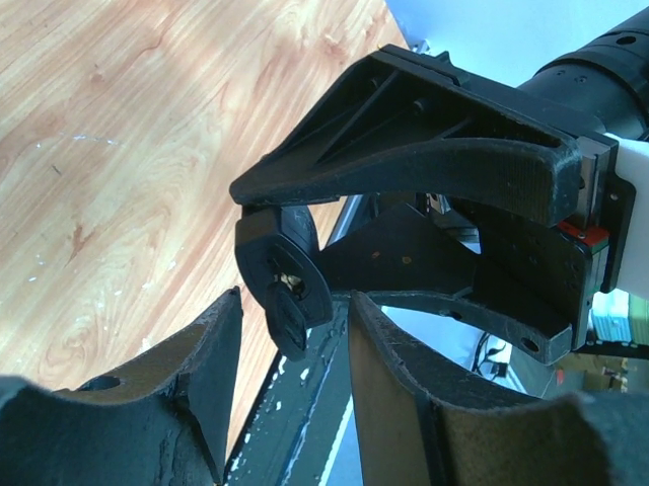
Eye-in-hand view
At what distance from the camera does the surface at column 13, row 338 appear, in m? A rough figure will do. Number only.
0.24
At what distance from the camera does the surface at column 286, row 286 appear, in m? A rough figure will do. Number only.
0.17
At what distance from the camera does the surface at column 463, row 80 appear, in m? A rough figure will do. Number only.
0.14
